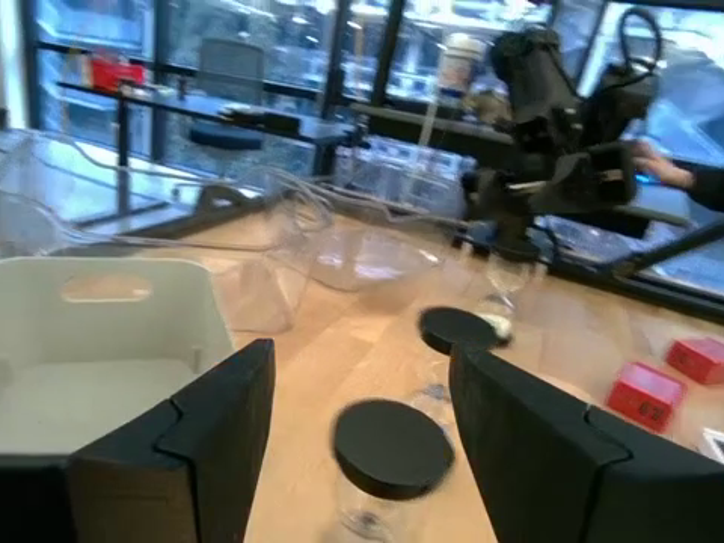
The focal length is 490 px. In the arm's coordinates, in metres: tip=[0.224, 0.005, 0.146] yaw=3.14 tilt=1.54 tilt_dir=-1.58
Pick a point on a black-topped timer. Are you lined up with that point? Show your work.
Black-topped timer: pixel (391, 447)
Where the gripper would land, going straight down: below the image
Offset right in the image ≈ 0.032 m
Offset up in the image ≈ 0.051 m
Image right, in the arm's axes = (cos(yaw), sin(yaw)) = (cos(3.14), sin(3.14)) = (-1.000, 0.002)
Image up, in the arm's axes = (-sin(yaw), cos(yaw)) = (-0.002, -1.000)
Move = offset right × image right + offset up × image up = 0.032 × (-1.000, 0.002) + 0.051 × (-0.002, -1.000) = (-0.032, -0.051) m
Target = tip + move = (0.224, 0.005) + (-0.032, -0.051) = (0.192, -0.046) m
Distance to move = √((-0.032)² + (-0.051)²) = 0.060 m
Lined up (within 0.02 m)? 0.060 ≥ 0.02, so no
